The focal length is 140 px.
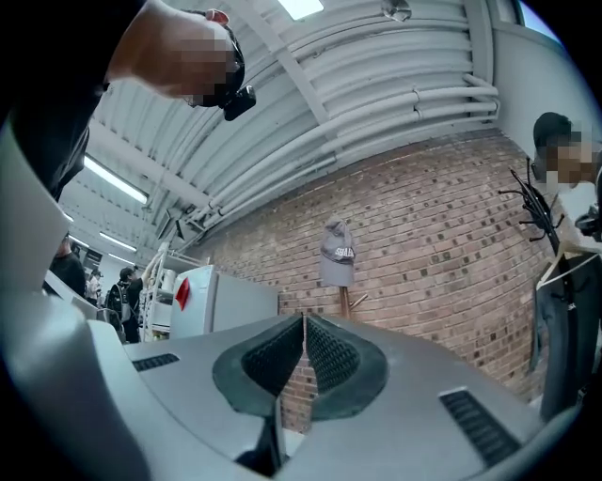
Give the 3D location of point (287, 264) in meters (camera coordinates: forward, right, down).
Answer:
(1.140, -0.121, 0.197)

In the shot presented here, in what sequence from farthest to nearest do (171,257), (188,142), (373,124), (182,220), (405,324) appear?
(182,220), (171,257), (188,142), (373,124), (405,324)

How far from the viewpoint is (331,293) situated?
0.864 m

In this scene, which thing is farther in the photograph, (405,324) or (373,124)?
(373,124)

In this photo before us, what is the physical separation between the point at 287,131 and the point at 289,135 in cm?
5.4

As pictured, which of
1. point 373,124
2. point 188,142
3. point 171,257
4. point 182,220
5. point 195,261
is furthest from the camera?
point 182,220

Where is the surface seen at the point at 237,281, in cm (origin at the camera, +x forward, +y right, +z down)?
(71.1, -34.9, 22.2)

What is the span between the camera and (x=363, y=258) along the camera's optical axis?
0.850 meters

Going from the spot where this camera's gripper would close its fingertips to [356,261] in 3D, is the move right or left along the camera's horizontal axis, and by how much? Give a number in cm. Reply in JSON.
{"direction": "right", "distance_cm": 35.8}

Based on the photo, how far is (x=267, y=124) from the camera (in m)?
1.162

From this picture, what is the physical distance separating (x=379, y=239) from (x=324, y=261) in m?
0.558

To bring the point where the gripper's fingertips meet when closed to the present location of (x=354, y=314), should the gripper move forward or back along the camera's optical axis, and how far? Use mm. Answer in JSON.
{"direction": "forward", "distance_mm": 637}

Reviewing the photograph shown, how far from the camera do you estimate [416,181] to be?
0.840 meters

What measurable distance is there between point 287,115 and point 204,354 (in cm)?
164.1

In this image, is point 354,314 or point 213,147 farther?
point 213,147

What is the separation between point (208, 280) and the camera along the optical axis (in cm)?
56.1

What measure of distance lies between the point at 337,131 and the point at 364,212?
0.837m

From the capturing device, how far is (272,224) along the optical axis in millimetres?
1447

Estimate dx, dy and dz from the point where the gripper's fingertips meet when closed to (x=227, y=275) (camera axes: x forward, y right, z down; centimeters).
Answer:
(55.5, -37.5, 12.8)

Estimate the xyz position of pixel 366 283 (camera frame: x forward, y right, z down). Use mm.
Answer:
(784, 383, 257)

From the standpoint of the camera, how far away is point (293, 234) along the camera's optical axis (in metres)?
1.243

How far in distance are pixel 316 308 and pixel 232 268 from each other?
3.660 ft

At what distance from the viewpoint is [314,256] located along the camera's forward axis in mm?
1043

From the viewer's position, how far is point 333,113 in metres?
1.076

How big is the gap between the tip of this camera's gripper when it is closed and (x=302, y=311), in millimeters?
917

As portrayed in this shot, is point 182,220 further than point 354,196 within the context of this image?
Yes

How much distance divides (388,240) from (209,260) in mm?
2134
